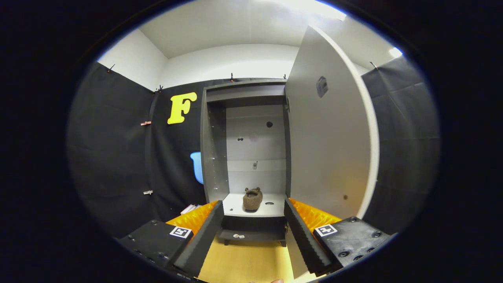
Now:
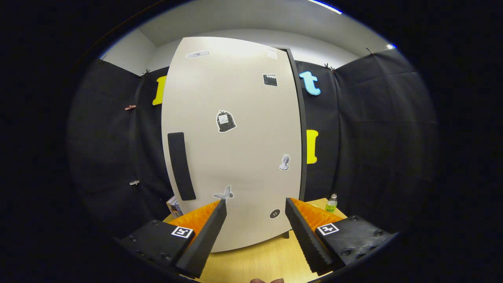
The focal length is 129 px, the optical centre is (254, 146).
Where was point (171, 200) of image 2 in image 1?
[185, 210]
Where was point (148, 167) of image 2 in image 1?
[162, 179]
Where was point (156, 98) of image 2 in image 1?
[171, 117]
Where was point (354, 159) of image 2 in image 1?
hidden
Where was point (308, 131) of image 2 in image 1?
hidden
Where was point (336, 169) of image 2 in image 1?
hidden
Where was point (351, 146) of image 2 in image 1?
hidden
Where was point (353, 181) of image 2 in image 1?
hidden
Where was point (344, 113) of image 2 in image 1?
hidden
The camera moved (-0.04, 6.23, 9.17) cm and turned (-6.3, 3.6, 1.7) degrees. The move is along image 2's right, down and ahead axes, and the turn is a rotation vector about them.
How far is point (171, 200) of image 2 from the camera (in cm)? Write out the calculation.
Same point in image 1: (185, 210)
Lens distortion: too large to triangulate
Depth by eye ≈ 47.6 cm
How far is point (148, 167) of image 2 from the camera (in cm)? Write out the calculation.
Same point in image 1: (162, 179)
Lens distortion: too large to triangulate
Depth by eye ≈ 67.4 cm
